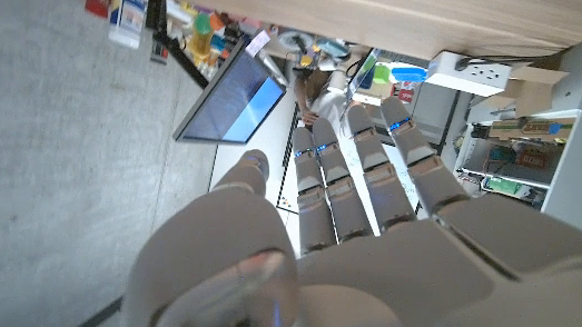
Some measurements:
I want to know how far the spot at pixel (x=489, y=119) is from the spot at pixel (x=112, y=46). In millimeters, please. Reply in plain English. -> The distance of the spot at pixel (x=489, y=119) from the spot at pixel (x=112, y=46) is about 2306 mm.
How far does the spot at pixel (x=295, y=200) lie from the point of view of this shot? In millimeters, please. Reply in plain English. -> The estimated depth of the spot at pixel (x=295, y=200) from the camera is 2211 mm.
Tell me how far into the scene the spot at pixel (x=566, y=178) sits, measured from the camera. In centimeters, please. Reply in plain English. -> The spot at pixel (x=566, y=178) lies at roughly 110.1 cm from the camera.
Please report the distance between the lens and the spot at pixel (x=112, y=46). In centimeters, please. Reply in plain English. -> Along the camera's viewing axis, the spot at pixel (x=112, y=46) is 126.9 cm out.
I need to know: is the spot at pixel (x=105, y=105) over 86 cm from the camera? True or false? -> true
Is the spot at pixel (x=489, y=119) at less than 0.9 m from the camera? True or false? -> false
